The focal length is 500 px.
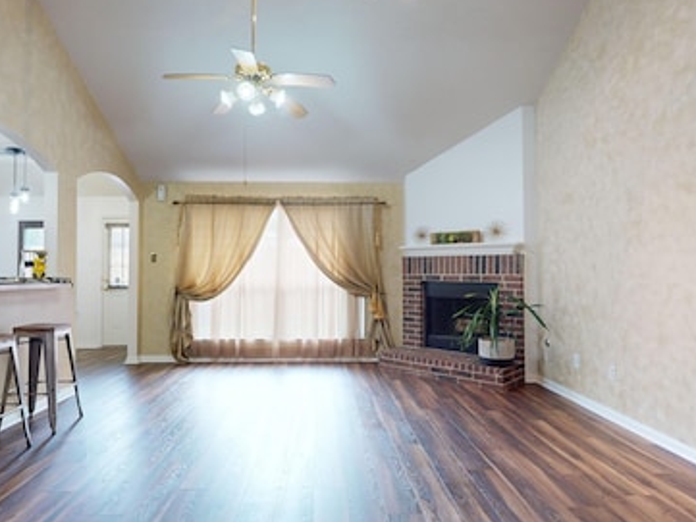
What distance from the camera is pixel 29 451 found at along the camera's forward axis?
305 centimetres

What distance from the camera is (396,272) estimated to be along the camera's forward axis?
6.40 metres

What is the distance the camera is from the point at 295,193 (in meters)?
6.34

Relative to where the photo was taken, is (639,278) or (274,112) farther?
(274,112)

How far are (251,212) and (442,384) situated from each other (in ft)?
10.1

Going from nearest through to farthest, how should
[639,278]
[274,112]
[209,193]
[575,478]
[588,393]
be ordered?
[575,478] → [639,278] → [588,393] → [274,112] → [209,193]

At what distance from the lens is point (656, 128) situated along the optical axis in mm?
3332

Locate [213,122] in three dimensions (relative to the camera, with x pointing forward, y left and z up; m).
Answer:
(5.18, 1.43, 1.46)

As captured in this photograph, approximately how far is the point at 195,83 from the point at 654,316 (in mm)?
4221

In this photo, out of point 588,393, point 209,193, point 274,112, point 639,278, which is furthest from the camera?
point 209,193

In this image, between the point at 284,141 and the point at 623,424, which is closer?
the point at 623,424

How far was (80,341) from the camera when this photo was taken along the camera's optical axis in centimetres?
734

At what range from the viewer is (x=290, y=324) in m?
6.33

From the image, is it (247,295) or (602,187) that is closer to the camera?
(602,187)

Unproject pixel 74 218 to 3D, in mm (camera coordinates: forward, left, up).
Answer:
(4331, 2432, 377)

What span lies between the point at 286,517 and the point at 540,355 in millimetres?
3475

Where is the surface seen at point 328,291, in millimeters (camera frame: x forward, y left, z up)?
(6340, 260, -391)

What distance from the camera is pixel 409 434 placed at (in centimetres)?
345

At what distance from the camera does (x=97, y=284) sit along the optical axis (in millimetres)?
7355

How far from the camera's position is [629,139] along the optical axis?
3609 millimetres

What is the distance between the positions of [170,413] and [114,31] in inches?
125

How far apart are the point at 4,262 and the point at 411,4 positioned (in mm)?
6746

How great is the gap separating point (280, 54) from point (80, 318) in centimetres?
526
